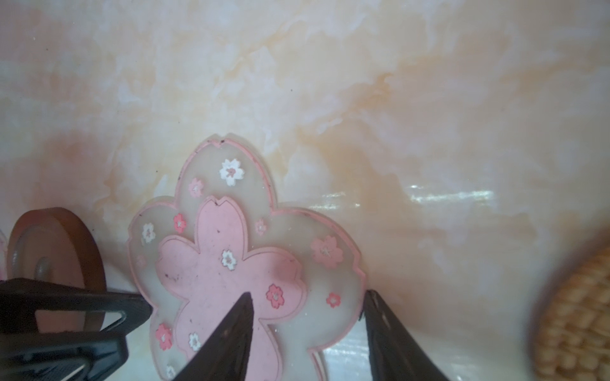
Estimate how far from the lens the point at x=195, y=156 is.
~12.3 centimeters
The point at x=526, y=272 and the point at x=139, y=62: which of them is farther from the lens?
the point at x=139, y=62
which of the point at x=96, y=47 and the point at x=282, y=93 does the camera see from farther away
the point at x=96, y=47
Now determine: the point at x=257, y=328 or the point at x=536, y=29, which is farther from the camera?
the point at x=257, y=328
how far away is the point at x=139, y=62 from the point at x=282, y=93
~10.2 centimeters
Kindly provide the distance between the point at x=257, y=328 and the point at x=195, y=156.
~9.6 centimeters
